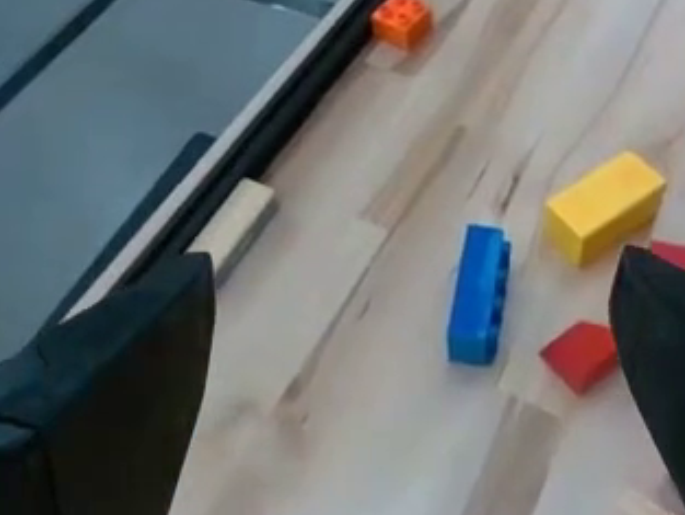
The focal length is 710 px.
If the camera wanted to lean toward the plain red block located at (x=583, y=353), which way would it lean, left or right? Answer: right
After a 90-degree counterclockwise rotation of the image, is the plain red block located at (x=583, y=353) positioned above or below the orange block located at (x=403, y=18)? Answer: above
Would the orange block located at (x=403, y=18) lead if the orange block located at (x=403, y=18) and the plain red block located at (x=583, y=353) got reeled in toward the camera together? Answer: no
Which of the orange block located at (x=403, y=18) or the plain red block located at (x=583, y=353) sits with a smaller gap to the image's upper border? Answer: the orange block
